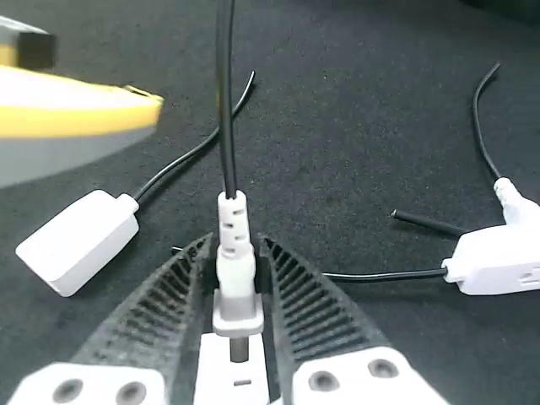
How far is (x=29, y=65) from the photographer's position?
133 millimetres

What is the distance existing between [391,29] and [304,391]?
0.32m

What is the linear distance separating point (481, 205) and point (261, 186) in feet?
0.40

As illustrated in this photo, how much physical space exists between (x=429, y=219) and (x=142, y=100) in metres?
0.16

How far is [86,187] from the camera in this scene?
0.722 feet

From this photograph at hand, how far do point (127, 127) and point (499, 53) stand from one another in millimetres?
309

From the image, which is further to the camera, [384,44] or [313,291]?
[384,44]

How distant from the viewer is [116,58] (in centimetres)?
29.5

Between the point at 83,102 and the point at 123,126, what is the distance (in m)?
0.01

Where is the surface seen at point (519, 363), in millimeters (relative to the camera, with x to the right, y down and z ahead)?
(109, 72, 164)

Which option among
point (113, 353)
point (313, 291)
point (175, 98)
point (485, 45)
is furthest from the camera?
point (485, 45)

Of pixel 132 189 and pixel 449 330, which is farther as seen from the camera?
pixel 132 189

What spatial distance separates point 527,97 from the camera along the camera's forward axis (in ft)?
0.88

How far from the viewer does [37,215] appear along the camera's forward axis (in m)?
0.21

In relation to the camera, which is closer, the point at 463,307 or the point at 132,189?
the point at 463,307

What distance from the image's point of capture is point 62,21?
32.8 cm

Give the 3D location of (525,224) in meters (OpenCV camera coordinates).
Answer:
(0.118, 0.013, 0.175)

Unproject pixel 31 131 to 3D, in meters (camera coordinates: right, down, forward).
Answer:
(-0.051, -0.014, 0.085)

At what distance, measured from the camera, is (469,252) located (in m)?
0.17

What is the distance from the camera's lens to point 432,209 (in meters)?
0.21

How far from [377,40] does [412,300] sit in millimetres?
220

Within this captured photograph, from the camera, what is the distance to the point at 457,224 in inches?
8.11

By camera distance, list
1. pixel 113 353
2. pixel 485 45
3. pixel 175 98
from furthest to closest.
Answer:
pixel 485 45 > pixel 175 98 > pixel 113 353
